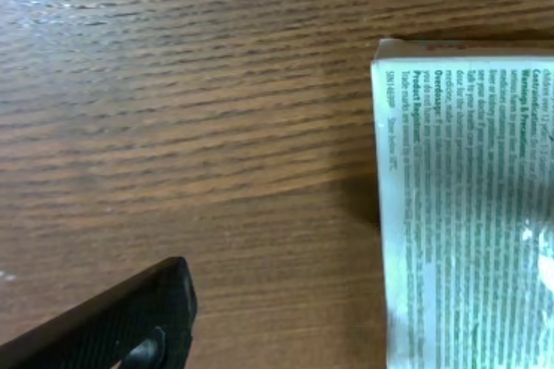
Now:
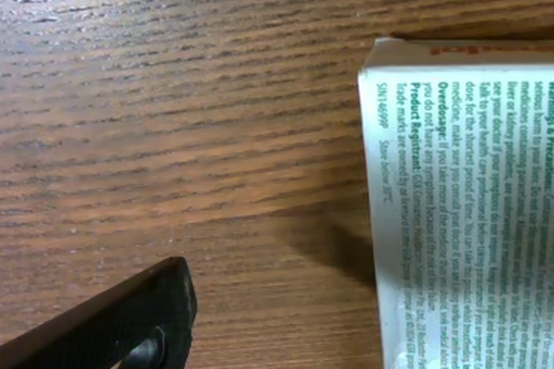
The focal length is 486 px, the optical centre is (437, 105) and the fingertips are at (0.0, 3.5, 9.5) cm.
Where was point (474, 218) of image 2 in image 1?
[463, 182]
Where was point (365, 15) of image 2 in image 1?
[370, 20]
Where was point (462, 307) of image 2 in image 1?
[453, 258]
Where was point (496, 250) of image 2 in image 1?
[481, 208]
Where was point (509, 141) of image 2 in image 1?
[491, 117]
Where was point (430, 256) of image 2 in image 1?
[427, 215]
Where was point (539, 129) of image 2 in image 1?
[515, 107]
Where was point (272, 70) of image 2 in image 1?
[291, 66]
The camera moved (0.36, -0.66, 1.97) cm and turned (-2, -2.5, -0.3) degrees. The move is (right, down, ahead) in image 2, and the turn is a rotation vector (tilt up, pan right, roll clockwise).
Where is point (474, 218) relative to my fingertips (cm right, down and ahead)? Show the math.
Match in image 1: (463, 182)
Lens distortion: small
With the camera's turn undone = (463, 182) rotated by (2, 2.5, 0.3) degrees = (484, 165)
Shift in y = 165 - 218 = -53 px
Pixels from centre = 165 - 105 = 60 px
Depth = (focal length * move down - pixels from centre * move ahead) / shift = (486 * (-0.66) - 60 * 1.97) / (-53) = (-320.76 - 118.2) / (-53) = -438.96 / (-53) = 8.3 cm
Right of the camera = (x - centre x) * depth / focal length = (474 - 437) * 8.3 / 486 = 0.6 cm
Down from the camera = (y - centre y) * depth / focal length = (218 - 105) * 8.3 / 486 = 1.9 cm
From the fingertips = (right, down, depth) - fingertips = (0.6, 1.9, 8.3) - (0.0, 3.5, 9.5) = (0.6, -1.6, -1.2) cm
Would the fingertips close on that exact spot? no
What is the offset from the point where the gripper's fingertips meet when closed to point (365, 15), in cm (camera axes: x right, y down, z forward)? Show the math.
Match in image 1: (370, 20)
Lens distortion: small
With the camera's turn undone = (370, 20) rotated by (2, 2.5, 0.3) degrees = (392, 3)
Shift in x = 392 - 365 = 27 px
Pixels from centre = 392 - 437 = -45 px
Depth = (focal length * move right - pixels from centre * move ahead) / shift = (486 * 0.36 - (-45) * 1.97) / 27 = (174.96 - (-88.65)) / 27 = 263.61 / 27 = 9.8 cm
Right of the camera = (x - centre x) * depth / focal length = (365 - 437) * 9.8 / 486 = -1.5 cm
Down from the camera = (y - centre y) * depth / focal length = (15 - 105) * 9.8 / 486 = -1.8 cm
From the fingertips = (right, down, depth) - fingertips = (-1.5, -1.8, 9.8) - (0.0, 3.5, 9.5) = (-1.5, -5.3, 0.3) cm
Would the fingertips close on that exact spot? no
